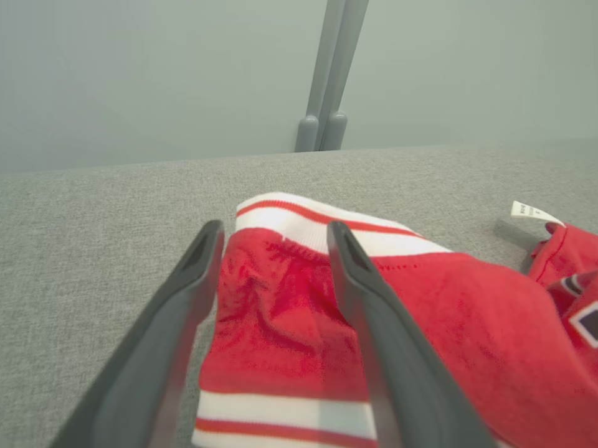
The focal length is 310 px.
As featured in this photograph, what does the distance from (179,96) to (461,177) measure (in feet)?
1.291

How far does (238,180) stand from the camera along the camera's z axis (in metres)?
0.221

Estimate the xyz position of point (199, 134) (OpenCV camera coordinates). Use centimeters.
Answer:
(-16.7, -15.2, 49.5)

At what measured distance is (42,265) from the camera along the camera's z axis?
149 millimetres

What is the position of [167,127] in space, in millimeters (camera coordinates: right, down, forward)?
(-214, -157, 472)

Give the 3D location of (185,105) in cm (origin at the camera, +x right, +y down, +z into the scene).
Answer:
(-17.6, -18.6, 45.3)

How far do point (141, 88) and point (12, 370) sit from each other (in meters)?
0.412

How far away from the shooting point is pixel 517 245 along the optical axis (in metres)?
0.217

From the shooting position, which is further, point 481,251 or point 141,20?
point 141,20

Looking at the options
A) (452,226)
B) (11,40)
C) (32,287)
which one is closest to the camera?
(32,287)

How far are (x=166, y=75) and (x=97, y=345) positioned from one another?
405mm

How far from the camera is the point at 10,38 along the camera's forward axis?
1.021 ft

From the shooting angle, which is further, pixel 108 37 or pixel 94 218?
pixel 108 37

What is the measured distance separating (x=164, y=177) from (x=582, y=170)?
39.4cm

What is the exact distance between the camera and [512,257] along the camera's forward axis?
0.210 meters

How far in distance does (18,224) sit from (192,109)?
34.9cm

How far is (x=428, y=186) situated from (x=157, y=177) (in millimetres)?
207

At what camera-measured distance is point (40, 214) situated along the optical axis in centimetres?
17.1

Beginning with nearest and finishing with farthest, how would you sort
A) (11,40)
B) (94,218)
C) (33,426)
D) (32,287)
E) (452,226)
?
(33,426) → (32,287) → (94,218) → (452,226) → (11,40)

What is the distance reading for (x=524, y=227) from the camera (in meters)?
0.230

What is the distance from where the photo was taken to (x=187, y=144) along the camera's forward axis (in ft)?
1.643

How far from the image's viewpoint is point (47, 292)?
140 mm

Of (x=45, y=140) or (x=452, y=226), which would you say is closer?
(x=452, y=226)
